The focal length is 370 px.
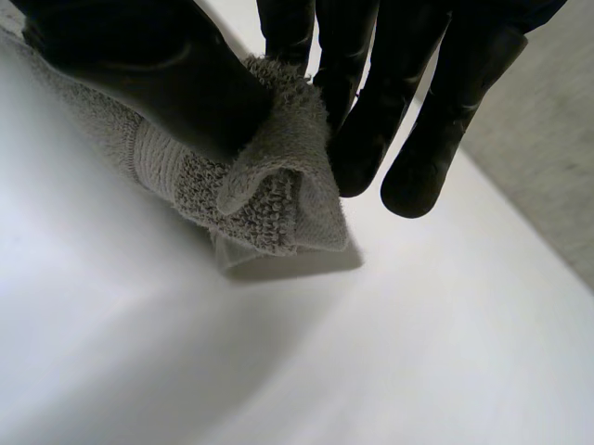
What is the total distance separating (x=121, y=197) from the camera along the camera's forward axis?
290mm

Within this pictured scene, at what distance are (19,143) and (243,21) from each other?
1.337 feet

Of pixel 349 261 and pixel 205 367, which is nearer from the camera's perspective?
pixel 205 367

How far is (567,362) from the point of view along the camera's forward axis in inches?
18.86

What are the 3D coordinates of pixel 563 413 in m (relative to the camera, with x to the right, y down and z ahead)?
(0.311, 0.223, 0.418)

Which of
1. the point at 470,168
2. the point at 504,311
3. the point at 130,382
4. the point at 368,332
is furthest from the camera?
the point at 470,168

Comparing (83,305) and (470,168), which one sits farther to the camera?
(470,168)

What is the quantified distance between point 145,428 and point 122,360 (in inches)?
1.70

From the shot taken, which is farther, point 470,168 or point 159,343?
point 470,168

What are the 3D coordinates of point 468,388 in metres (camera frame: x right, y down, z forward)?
(0.172, 0.168, 0.358)

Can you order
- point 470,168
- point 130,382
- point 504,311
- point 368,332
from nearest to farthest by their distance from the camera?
point 130,382, point 368,332, point 504,311, point 470,168

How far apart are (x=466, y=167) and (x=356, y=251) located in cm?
38.3

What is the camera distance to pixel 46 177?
0.271 metres

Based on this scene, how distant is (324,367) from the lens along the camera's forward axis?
0.956 ft

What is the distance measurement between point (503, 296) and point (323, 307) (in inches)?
11.95

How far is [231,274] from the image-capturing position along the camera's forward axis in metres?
0.299

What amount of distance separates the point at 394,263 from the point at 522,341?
0.206m

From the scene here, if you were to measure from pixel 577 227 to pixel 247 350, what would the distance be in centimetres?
60.5

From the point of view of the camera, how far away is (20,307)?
0.731 ft

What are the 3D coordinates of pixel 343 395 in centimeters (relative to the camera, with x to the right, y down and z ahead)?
(3.9, 13.9, 28.7)

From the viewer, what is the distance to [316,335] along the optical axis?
1.001 ft

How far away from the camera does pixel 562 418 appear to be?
1.351 ft

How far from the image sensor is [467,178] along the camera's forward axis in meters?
0.633
